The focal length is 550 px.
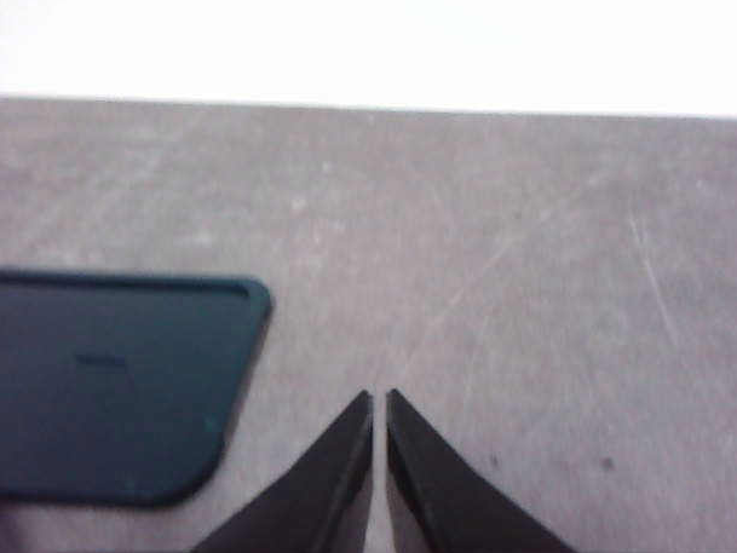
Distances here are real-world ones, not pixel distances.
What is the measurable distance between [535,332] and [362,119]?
411 millimetres

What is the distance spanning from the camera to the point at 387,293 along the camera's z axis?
1.191 ft

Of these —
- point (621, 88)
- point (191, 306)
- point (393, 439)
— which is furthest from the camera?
point (621, 88)

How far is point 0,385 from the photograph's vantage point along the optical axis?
280 mm

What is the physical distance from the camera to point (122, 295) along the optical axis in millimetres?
343

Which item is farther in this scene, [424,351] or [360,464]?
[424,351]

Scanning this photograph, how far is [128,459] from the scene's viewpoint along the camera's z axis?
0.25 metres

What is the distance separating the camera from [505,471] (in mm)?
249

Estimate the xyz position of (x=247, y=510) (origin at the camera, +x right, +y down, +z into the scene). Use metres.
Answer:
(-0.017, 0.032, 0.076)

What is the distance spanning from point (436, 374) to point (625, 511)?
109 millimetres

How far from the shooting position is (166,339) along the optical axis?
0.31 m

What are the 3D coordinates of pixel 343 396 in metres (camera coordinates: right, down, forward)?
(-0.013, 0.063, 0.286)

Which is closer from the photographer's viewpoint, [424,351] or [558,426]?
[558,426]

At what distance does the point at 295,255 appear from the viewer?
400 mm

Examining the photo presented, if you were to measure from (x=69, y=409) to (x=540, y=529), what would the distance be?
26.1 cm

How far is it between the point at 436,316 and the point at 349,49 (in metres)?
0.44

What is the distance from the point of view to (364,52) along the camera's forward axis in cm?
65.7

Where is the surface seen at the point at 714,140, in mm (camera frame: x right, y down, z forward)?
(395, -155, 621)

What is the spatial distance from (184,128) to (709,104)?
63.5 cm

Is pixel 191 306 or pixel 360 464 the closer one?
pixel 360 464

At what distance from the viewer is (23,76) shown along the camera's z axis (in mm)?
685

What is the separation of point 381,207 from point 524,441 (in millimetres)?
255

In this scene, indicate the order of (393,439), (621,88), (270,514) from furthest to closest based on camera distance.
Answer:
(621,88)
(393,439)
(270,514)
